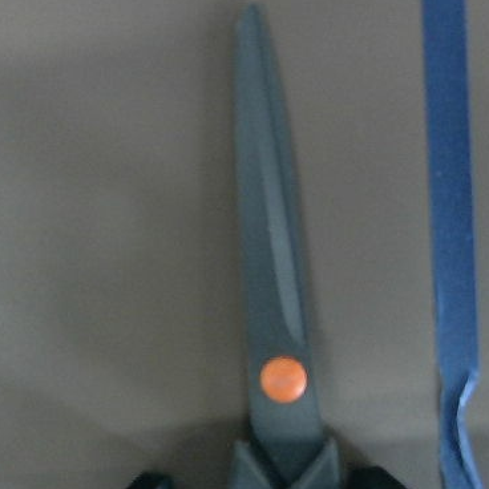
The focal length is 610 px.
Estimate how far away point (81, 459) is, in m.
0.142
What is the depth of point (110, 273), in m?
0.139
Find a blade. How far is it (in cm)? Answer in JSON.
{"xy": [287, 428], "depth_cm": 13.7}
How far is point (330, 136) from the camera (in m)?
0.139
